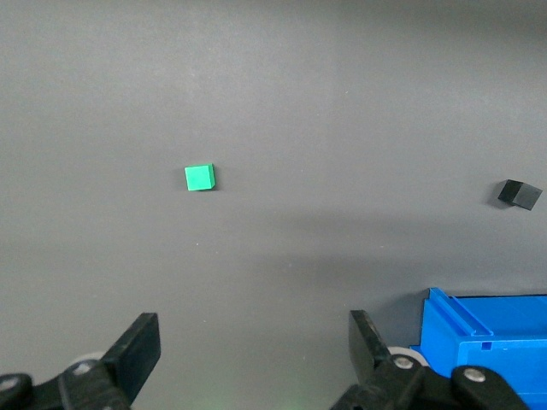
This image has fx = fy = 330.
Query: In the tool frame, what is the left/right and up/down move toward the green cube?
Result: left 4.1 inches, up 3.2 inches
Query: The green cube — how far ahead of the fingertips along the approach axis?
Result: approx. 13.4 inches
